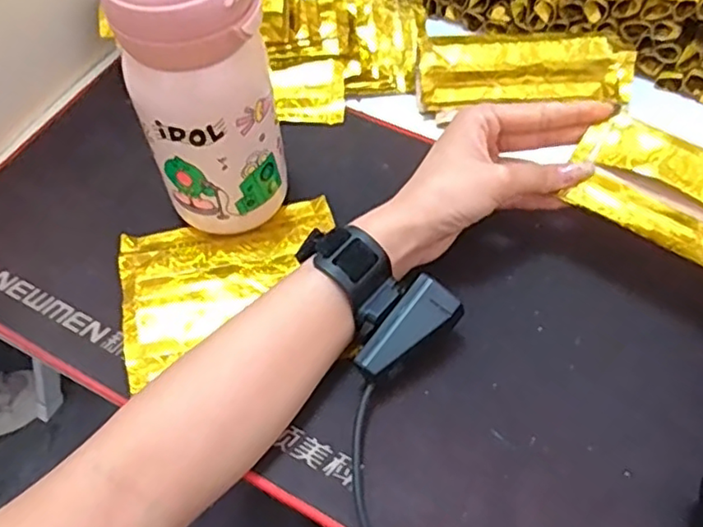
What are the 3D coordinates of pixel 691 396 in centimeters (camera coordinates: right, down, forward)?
(20.5, 8.2, 37.1)

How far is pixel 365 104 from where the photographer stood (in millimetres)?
541

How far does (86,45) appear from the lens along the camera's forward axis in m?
0.553

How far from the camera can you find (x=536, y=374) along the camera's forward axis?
0.385 meters

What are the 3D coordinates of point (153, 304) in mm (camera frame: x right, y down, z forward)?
(-131, 29, 407)

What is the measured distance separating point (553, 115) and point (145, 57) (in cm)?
24.1

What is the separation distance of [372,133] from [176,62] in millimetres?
196

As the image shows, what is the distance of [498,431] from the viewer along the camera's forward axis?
0.363 meters

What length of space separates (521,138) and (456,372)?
0.154 metres

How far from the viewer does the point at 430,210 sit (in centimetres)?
37.8

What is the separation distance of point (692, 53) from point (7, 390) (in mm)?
1134

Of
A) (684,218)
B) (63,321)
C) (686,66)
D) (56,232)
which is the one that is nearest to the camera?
(684,218)

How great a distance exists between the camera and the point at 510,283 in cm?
42.4

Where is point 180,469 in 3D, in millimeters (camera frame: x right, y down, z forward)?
(-89, 107, 309)

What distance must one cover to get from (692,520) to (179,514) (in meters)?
0.277

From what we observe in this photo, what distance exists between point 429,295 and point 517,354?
0.248 ft

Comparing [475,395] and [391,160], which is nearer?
[475,395]

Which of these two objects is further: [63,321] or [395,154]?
[395,154]

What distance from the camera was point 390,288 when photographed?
0.377 meters

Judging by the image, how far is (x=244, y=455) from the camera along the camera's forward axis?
334mm

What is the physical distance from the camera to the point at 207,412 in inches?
12.59

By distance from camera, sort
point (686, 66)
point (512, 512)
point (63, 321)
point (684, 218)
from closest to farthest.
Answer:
1. point (512, 512)
2. point (684, 218)
3. point (63, 321)
4. point (686, 66)

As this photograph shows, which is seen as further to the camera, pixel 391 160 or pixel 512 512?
pixel 391 160
